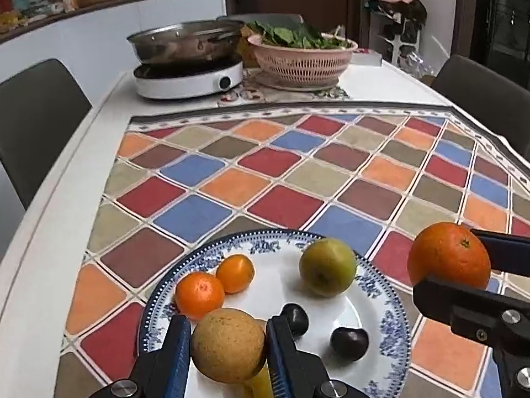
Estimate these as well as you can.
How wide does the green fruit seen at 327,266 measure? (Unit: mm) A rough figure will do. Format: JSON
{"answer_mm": 48}
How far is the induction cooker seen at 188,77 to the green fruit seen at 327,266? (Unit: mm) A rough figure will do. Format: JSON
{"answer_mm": 512}
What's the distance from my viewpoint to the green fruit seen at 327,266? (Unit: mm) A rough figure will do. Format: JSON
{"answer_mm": 261}
